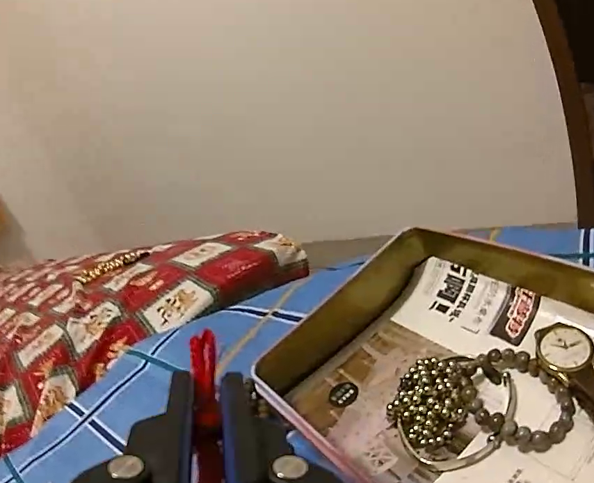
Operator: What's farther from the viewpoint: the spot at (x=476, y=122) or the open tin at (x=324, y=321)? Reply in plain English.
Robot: The farther one is the spot at (x=476, y=122).
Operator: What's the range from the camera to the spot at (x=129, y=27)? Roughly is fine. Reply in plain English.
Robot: That's 1.4 metres.
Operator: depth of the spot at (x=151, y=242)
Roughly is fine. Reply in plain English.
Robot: Around 2.0 metres.
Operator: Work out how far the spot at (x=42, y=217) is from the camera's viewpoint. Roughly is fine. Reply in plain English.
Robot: It's about 2.0 metres away.
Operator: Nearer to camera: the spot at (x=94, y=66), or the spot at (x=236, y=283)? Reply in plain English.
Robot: That's the spot at (x=236, y=283).
